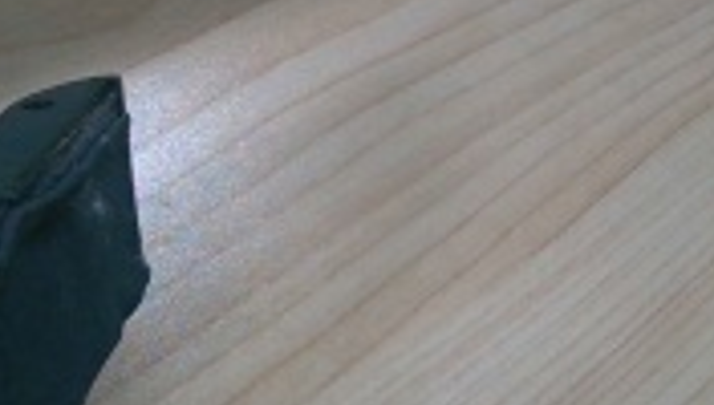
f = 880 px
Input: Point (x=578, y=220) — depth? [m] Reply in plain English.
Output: The depth is 0.171 m.
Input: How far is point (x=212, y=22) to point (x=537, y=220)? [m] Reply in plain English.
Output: About 0.070 m, straight-line.
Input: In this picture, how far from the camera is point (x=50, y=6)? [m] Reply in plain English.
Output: It's roughly 0.140 m from the lens.
